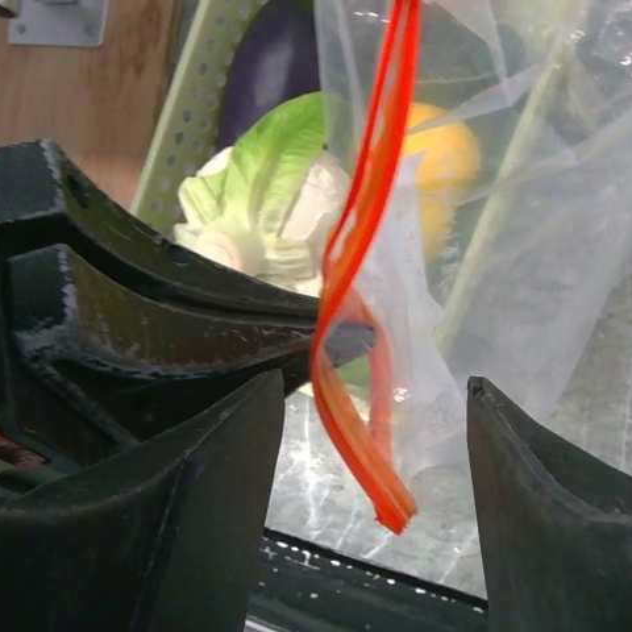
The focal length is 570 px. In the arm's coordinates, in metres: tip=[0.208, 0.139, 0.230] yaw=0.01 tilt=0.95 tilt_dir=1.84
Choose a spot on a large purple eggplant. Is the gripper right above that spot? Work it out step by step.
Large purple eggplant: at (277, 71)
Spot straight below the gripper: (506, 354)
Offset right in the image ≈ -0.117 m
Offset up in the image ≈ 0.164 m
Image right, in the arm's axes = (cos(yaw), sin(yaw)) = (cos(0.01), sin(0.01)) = (1.000, 0.010)
Image up, in the arm's axes = (-sin(yaw), cos(yaw)) = (-0.010, 1.000)
Move = offset right * image right + offset up * image up = -0.117 * (1.000, 0.010) + 0.164 * (-0.010, 1.000) = (-0.119, 0.163) m
Target = tip + move = (0.208, 0.139) + (-0.119, 0.163) = (0.089, 0.302) m
Distance to move = sqrt((-0.119)^2 + 0.163^2) = 0.202 m
Lined up (within 0.02 m)? 0.202 >= 0.02, so no
